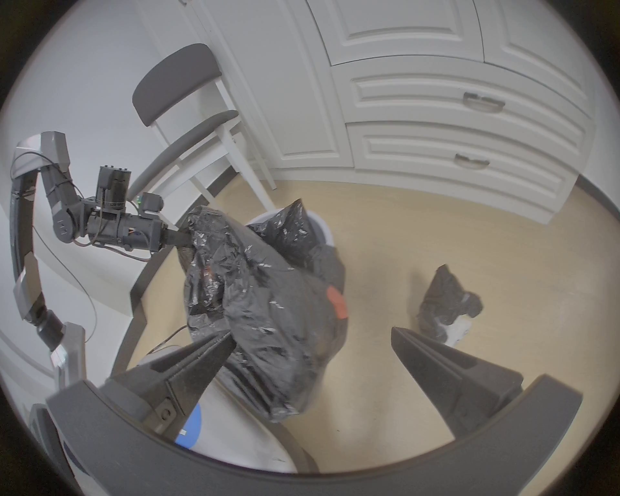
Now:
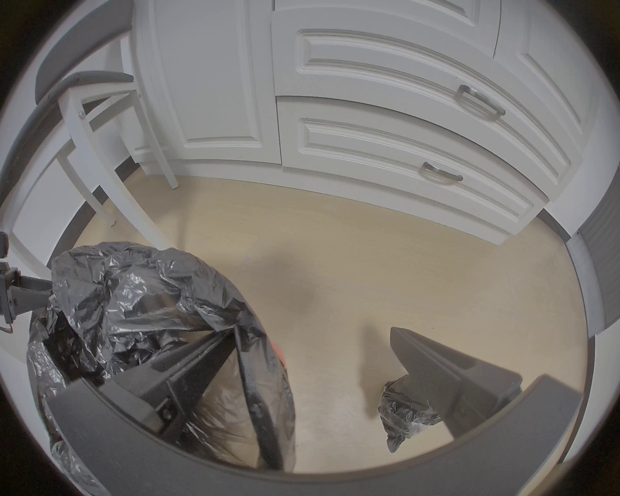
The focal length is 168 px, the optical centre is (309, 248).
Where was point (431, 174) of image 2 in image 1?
[464, 162]
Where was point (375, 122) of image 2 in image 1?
[413, 131]
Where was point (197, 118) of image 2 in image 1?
[291, 139]
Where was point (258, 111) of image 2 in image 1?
[334, 133]
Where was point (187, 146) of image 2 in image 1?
[283, 159]
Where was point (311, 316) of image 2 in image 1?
[376, 263]
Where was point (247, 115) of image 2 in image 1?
[327, 136]
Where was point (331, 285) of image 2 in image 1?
[390, 245]
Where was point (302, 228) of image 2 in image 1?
[371, 210]
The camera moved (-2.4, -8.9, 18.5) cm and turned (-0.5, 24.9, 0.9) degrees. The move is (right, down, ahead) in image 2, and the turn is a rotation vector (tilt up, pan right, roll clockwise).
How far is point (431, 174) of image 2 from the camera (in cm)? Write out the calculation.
In image 1: (464, 162)
Lens distortion: too large to triangulate
Depth ≈ 32.5 cm
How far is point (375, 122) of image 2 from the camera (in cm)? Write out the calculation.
In image 1: (413, 131)
Lens distortion: too large to triangulate
Depth ≈ 27.9 cm
